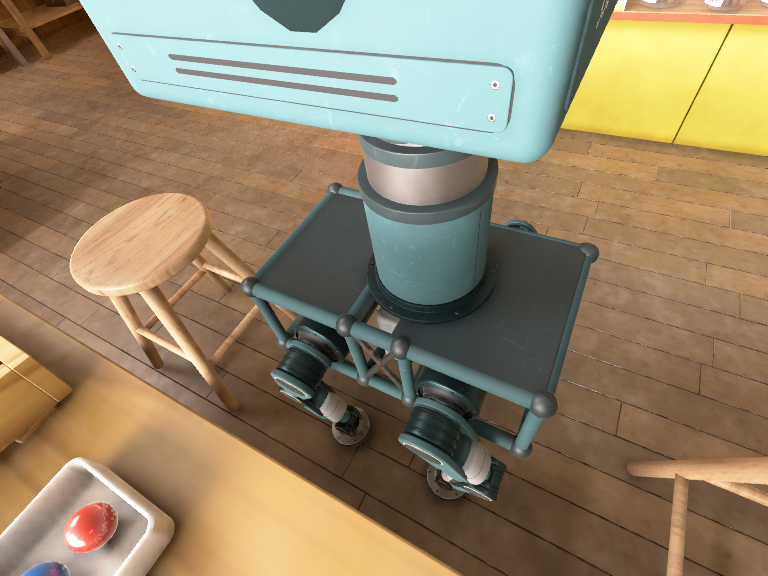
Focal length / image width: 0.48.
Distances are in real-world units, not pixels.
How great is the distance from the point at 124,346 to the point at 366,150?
1187mm

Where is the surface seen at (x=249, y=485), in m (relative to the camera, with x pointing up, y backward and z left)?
(-0.123, -0.238, 0.084)

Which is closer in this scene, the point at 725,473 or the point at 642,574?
the point at 725,473

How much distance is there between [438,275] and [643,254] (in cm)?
101.8

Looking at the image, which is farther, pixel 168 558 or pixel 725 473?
pixel 725 473

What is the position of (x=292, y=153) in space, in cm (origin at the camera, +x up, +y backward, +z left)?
(62.9, -179.3, 42.8)

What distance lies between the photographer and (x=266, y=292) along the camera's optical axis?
0.608 meters

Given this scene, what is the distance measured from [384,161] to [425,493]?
29.61 inches

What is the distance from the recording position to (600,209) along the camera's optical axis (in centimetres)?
132.2

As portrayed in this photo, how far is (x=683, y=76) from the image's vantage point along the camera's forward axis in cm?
132.8

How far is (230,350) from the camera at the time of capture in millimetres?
1148

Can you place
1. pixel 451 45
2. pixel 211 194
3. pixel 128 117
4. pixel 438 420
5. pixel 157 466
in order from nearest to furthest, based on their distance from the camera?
pixel 451 45, pixel 157 466, pixel 438 420, pixel 211 194, pixel 128 117

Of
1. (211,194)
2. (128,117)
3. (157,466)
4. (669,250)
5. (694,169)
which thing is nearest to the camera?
(157,466)

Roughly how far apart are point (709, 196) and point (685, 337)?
61.8 cm

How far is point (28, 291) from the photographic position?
1421mm

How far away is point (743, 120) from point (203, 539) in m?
1.906

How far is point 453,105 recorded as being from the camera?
171mm

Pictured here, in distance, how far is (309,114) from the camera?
218 millimetres

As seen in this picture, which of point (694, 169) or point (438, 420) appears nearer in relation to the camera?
point (438, 420)

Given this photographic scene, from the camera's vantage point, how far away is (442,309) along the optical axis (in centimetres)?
52.9

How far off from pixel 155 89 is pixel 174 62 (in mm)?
44

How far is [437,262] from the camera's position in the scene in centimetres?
45.9

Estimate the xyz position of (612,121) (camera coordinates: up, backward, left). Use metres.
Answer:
(0.667, -1.536, -0.915)
